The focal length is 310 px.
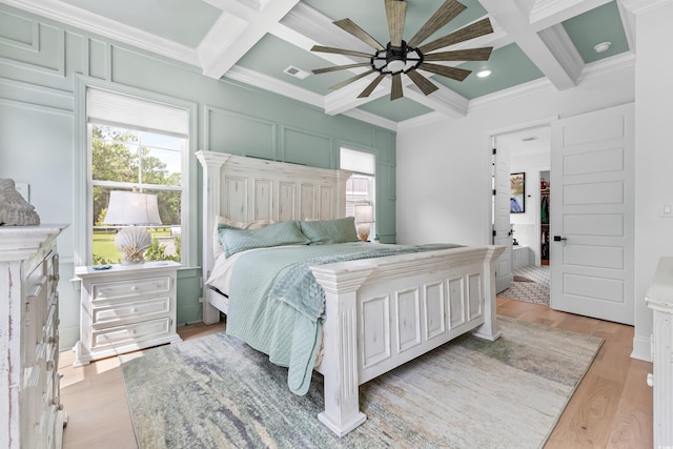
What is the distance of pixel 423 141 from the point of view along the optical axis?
5.24m

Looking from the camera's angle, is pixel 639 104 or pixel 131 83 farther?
pixel 131 83

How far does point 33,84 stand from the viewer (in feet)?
8.12

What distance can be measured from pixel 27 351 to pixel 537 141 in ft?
24.9

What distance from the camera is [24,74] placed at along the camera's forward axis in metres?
2.45

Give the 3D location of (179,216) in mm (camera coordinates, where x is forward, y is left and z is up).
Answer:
(3287, 1669, 89)

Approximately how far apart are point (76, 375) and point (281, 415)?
1.60 m

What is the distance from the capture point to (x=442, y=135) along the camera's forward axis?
499 centimetres

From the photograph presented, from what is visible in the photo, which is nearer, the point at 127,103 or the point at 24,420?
the point at 24,420

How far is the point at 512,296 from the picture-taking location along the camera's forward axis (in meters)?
4.43

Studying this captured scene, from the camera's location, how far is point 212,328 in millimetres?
3113

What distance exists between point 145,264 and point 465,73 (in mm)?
3160

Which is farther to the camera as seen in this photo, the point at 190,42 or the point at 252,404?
the point at 190,42

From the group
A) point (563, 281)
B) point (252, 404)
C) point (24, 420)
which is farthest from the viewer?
point (563, 281)

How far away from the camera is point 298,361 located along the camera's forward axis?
1.64 meters

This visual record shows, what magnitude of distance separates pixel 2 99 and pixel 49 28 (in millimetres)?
699

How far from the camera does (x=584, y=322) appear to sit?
3.30 metres

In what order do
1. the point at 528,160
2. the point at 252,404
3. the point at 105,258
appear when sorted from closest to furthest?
the point at 252,404
the point at 105,258
the point at 528,160

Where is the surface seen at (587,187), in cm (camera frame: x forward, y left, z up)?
(346, -280, 41)

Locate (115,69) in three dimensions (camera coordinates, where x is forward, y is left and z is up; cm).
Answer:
(284, 203, 142)

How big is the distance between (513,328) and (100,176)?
4.21m

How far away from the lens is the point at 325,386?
165cm

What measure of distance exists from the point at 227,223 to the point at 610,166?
4.13 metres
